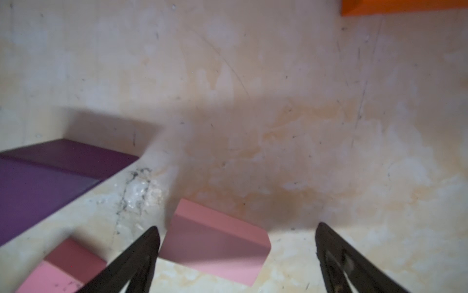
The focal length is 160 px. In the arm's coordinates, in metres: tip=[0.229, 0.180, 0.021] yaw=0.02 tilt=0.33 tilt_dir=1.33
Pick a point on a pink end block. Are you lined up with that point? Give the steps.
Pink end block: at (210, 242)
Going straight down, the gripper lands at: (234, 239)
Error right in the image ≈ -0.014 m
Error up in the image ≈ 0.000 m
Image right, in the arm's axes = (cos(yaw), sin(yaw)) = (cos(0.02), sin(0.02)) = (1.000, 0.020)
Image up, in the arm's axes = (-sin(yaw), cos(yaw)) = (-0.020, 1.000)
Move = error right * image right + error up * image up = -0.014 * (1.000, 0.020) + 0.000 * (-0.020, 1.000) = (-0.014, 0.000) m
Goal = tip + move = (0.229, 0.180) + (-0.014, 0.000) = (0.215, 0.180) m
Distance to move = sqrt((-0.014)^2 + 0.000^2) = 0.014 m
Lined up (within 0.02 m)? 0.014 < 0.02, so yes
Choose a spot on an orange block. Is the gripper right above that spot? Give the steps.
Orange block: at (359, 10)
Going straight down, the gripper lands at: (234, 239)
Error right in the image ≈ 0.064 m
Error up in the image ≈ 0.117 m
Image right, in the arm's axes = (cos(yaw), sin(yaw)) = (cos(0.02), sin(0.02)) = (1.000, 0.020)
Image up, in the arm's axes = (-sin(yaw), cos(yaw)) = (-0.020, 1.000)
Move = error right * image right + error up * image up = 0.064 * (1.000, 0.020) + 0.117 * (-0.020, 1.000) = (0.062, 0.118) m
Goal = tip + move = (0.229, 0.180) + (0.062, 0.118) = (0.291, 0.298) m
Distance to move = sqrt(0.062^2 + 0.118^2) = 0.133 m
Lined up (within 0.02 m)? 0.133 >= 0.02, so no
